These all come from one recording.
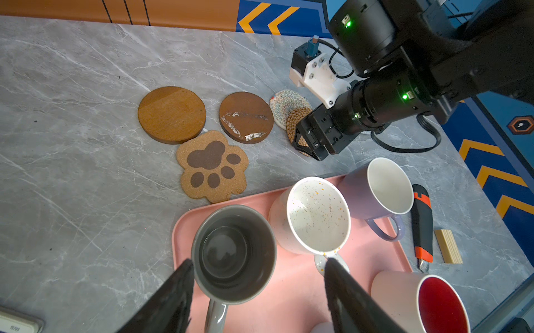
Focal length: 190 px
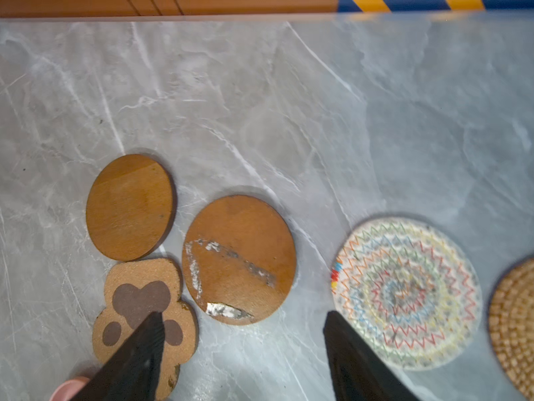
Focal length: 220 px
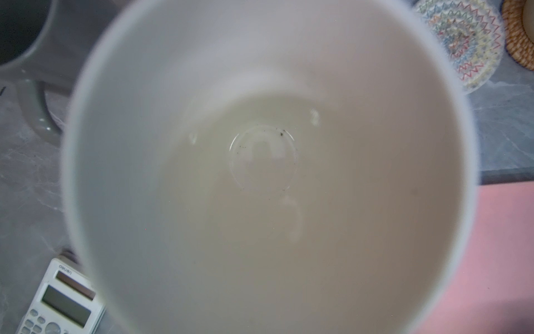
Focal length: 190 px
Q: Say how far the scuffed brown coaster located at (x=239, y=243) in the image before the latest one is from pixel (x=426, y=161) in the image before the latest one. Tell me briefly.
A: Close to 175 mm.
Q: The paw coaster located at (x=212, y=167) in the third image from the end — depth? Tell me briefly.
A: It's roughly 317 mm from the lens.
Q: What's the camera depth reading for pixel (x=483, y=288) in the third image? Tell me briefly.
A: Around 206 mm.
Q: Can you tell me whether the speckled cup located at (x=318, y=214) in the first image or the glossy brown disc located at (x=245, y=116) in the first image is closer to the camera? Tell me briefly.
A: That would be the speckled cup.
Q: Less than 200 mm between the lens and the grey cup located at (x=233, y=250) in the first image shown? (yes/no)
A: no
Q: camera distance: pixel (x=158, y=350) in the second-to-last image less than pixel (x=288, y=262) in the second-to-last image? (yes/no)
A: yes
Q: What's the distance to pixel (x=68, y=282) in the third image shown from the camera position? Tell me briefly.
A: Estimated at 218 mm.
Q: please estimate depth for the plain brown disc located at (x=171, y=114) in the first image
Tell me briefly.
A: It's about 328 mm away.
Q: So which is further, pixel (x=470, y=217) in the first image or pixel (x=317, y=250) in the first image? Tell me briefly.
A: Pixel (x=470, y=217) in the first image.
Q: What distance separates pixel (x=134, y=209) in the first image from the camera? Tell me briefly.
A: 269 mm, roughly.
